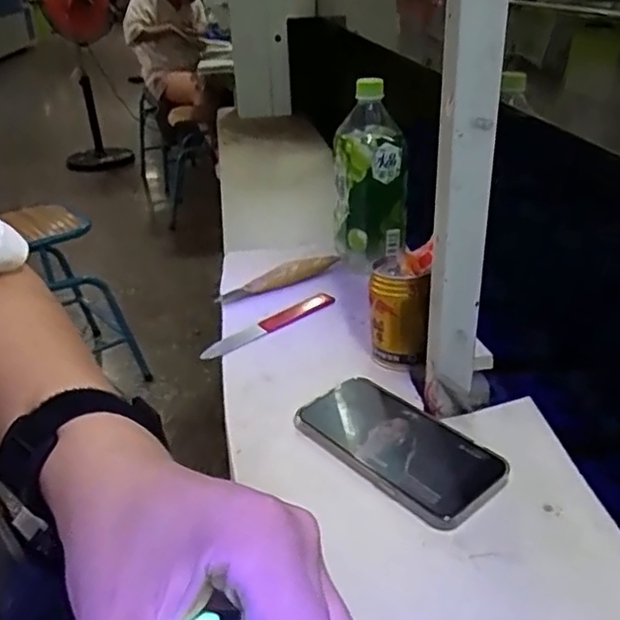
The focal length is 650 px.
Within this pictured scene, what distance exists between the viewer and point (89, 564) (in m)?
0.22

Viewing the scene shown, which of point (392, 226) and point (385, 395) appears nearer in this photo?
point (385, 395)

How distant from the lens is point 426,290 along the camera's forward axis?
0.56 meters

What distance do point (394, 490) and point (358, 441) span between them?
0.06 m

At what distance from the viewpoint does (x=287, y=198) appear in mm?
1178

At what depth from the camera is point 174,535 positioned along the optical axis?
0.21 metres

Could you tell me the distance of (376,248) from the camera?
750 millimetres

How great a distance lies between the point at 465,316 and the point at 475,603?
20.3cm

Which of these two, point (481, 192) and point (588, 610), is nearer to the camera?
point (588, 610)

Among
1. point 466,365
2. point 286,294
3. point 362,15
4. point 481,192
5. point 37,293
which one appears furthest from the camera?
point 362,15

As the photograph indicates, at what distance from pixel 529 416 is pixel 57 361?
366mm

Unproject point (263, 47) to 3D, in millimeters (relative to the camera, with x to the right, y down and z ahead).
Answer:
(-116, -664, 1630)

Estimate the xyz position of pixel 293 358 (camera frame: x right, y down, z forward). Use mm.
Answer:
(-15, 46, 612)

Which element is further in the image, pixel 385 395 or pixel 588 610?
pixel 385 395

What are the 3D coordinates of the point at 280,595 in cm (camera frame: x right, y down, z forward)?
(-0.9, 8.6, 19.4)

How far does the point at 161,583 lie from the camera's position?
0.668 ft

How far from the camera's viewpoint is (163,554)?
20.8 cm

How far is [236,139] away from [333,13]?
35.8 centimetres

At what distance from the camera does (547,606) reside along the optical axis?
38.3 cm

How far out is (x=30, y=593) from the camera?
0.28 m

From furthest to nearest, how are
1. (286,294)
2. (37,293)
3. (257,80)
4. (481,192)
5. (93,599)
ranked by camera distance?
(257,80) > (286,294) > (481,192) > (37,293) > (93,599)

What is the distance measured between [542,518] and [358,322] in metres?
0.29

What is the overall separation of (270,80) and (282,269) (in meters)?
1.05
